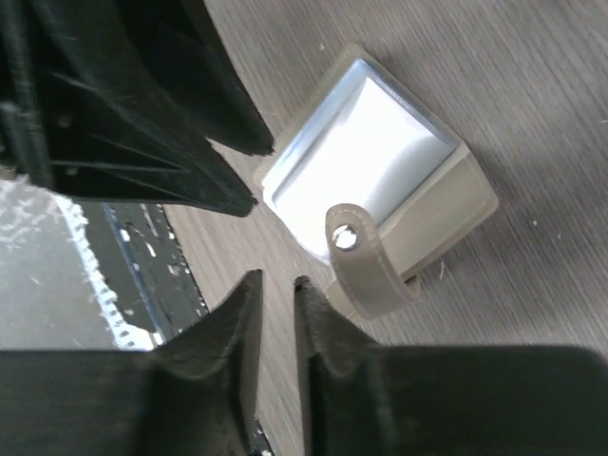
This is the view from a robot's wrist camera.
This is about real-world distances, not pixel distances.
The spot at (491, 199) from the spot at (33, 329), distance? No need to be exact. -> about 495 mm
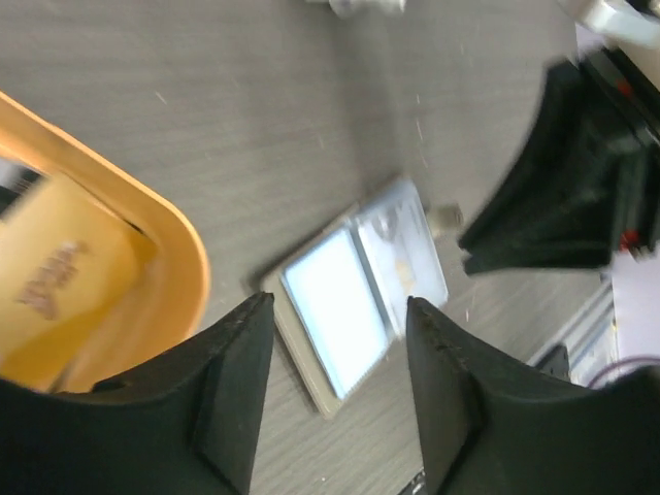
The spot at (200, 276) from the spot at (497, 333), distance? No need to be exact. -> about 342 mm
